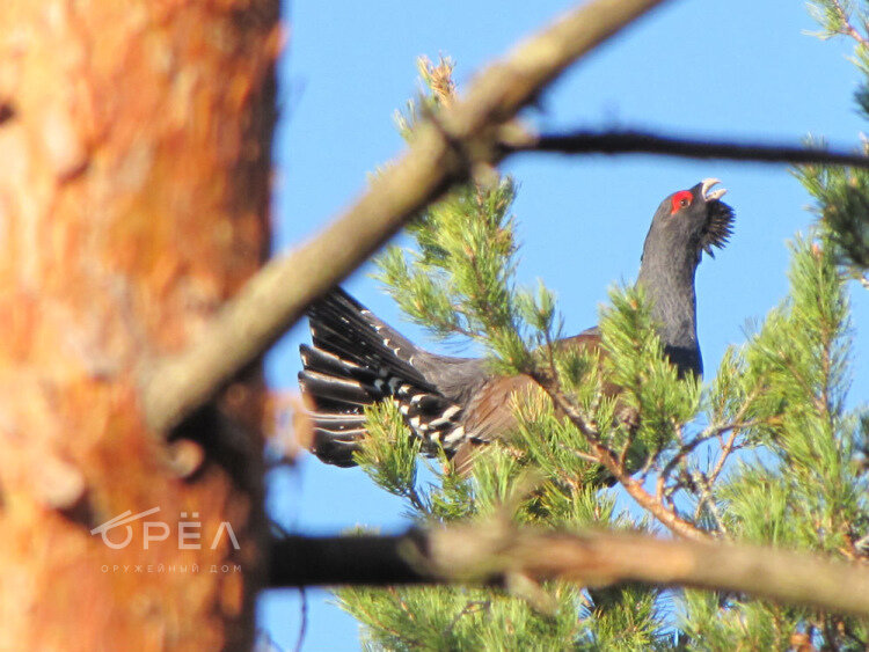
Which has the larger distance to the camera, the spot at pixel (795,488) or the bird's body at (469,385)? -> bird's body at (469,385)
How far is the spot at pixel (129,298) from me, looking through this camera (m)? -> 1.25
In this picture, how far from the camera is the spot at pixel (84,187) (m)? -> 1.26
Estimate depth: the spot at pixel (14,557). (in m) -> 1.24
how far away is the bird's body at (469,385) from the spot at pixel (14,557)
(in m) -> 1.59
